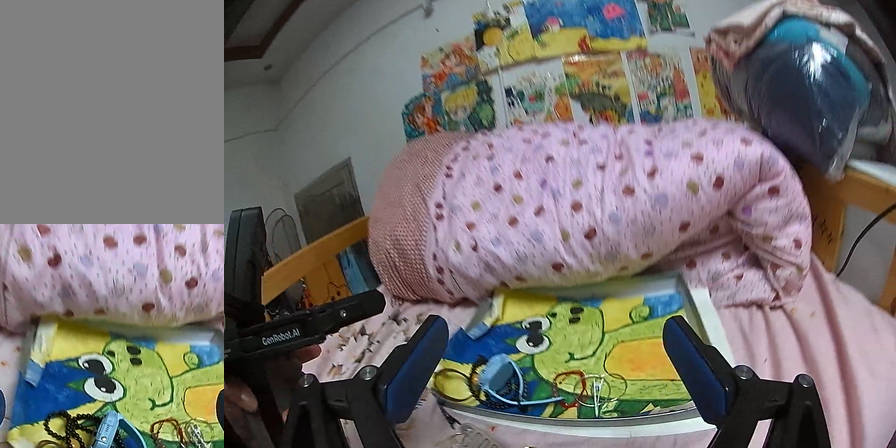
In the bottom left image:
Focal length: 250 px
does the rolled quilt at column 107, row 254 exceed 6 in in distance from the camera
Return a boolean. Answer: True
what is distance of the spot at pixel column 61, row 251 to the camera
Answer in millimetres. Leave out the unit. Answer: 278
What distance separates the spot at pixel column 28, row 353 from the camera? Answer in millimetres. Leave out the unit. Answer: 320
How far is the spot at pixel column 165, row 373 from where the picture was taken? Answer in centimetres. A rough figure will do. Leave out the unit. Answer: 39
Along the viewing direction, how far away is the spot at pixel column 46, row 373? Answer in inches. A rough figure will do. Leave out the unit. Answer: 13
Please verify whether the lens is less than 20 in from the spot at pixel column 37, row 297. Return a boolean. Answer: True
